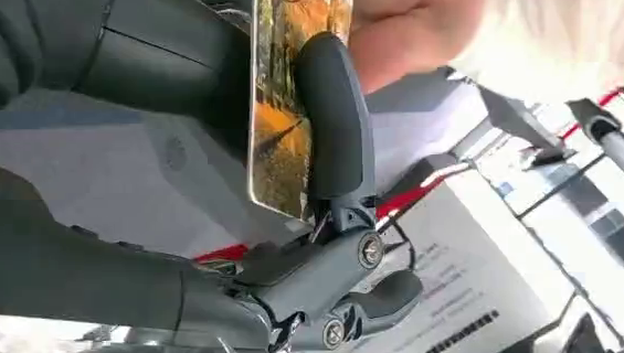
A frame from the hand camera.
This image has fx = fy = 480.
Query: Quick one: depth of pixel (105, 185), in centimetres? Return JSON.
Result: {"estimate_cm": 212.5}
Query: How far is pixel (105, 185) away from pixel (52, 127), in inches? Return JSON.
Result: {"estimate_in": 19.3}
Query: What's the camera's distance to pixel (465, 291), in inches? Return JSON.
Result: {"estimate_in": 205.8}
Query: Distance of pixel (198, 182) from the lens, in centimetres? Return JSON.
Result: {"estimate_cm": 123.8}
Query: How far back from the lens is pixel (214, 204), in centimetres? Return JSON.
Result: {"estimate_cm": 120.9}
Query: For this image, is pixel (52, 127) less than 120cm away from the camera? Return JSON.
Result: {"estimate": false}
